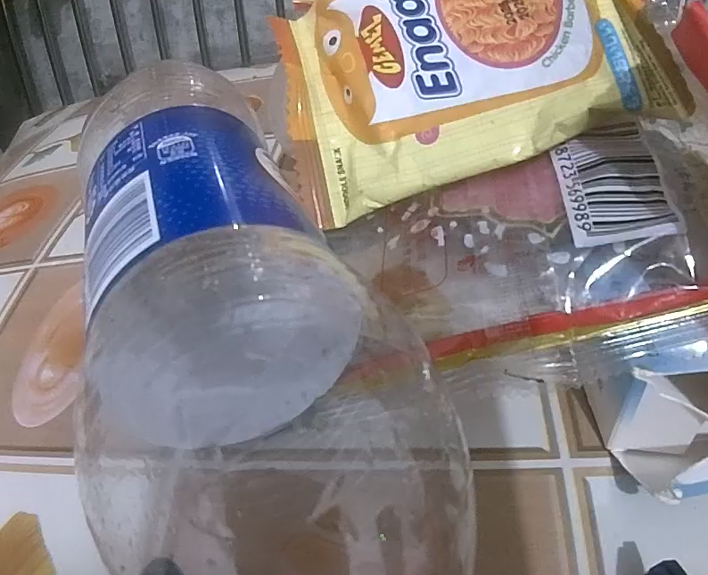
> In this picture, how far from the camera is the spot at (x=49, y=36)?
Depth: 175.9cm.
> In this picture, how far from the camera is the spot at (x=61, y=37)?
Depth: 177.4cm.
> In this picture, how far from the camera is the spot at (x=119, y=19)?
Depth: 178.3cm.
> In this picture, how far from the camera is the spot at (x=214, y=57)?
Depth: 196.9cm.
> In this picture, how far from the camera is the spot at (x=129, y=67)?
Depth: 192.0cm.
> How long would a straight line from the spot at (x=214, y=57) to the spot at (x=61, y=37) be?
It comes to 63.1cm.
